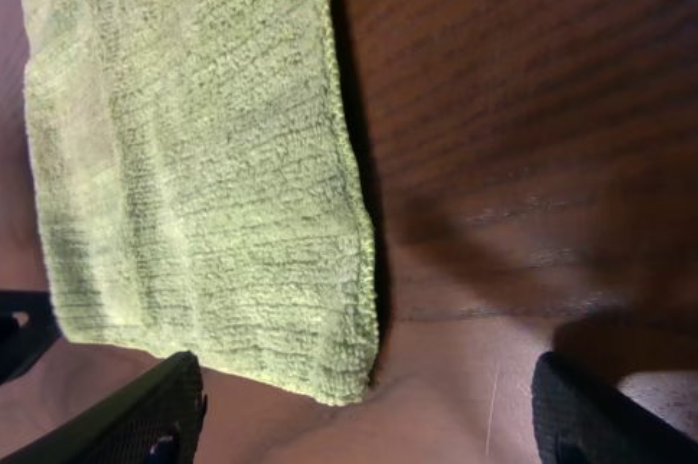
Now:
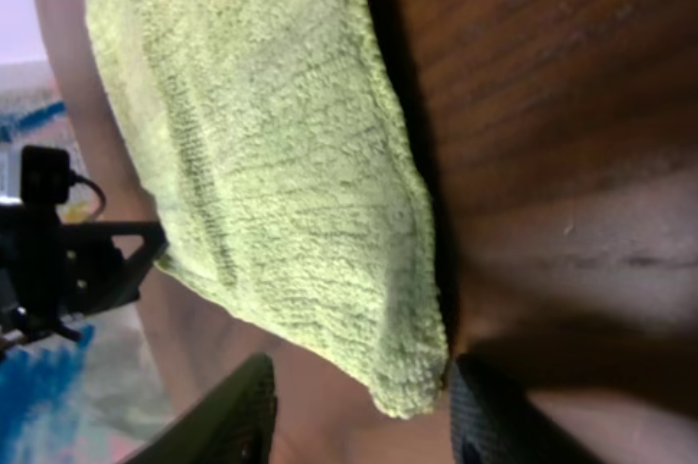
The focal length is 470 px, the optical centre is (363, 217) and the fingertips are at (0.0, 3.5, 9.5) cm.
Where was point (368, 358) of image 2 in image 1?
[308, 366]
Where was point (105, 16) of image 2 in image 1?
[53, 66]
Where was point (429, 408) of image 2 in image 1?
[359, 397]
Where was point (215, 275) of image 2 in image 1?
[138, 318]
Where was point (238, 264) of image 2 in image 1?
[167, 303]
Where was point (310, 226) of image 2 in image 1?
[265, 257]
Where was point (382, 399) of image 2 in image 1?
[324, 389]
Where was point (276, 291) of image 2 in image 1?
[219, 320]
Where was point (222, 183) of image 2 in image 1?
[181, 222]
